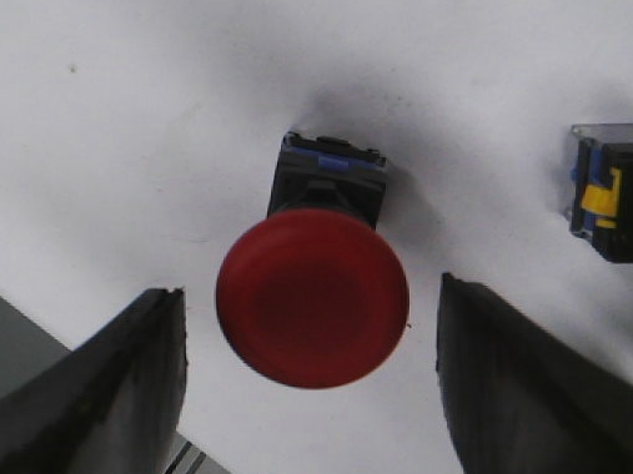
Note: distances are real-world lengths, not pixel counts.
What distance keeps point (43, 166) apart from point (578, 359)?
167 mm

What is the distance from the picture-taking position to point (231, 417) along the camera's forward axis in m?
0.225

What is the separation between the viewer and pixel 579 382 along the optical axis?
7.9cm

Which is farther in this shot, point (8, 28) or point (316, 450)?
point (316, 450)

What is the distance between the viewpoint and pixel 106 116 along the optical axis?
0.613 feet

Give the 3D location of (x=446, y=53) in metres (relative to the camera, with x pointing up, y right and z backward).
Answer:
(0.054, 0.038, -0.177)

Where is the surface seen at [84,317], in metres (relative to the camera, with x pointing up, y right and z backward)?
(-0.027, -0.079, -0.213)

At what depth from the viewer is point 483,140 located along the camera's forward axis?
18.6cm

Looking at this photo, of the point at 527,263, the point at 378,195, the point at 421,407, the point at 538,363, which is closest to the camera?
the point at 538,363

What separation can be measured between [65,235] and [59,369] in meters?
0.129

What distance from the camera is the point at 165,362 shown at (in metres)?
0.104

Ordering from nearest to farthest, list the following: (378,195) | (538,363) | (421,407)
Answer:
1. (538,363)
2. (378,195)
3. (421,407)

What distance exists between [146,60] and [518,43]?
109mm

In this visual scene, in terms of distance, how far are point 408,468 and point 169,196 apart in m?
0.129

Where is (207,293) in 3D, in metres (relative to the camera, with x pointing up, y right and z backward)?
(-0.019, -0.036, -0.208)

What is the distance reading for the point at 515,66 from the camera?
0.178 metres

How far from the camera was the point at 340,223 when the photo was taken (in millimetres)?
118

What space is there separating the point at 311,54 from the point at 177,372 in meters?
0.105

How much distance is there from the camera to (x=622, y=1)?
0.170 m

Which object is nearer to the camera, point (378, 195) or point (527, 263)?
point (378, 195)

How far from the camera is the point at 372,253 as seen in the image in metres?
0.118
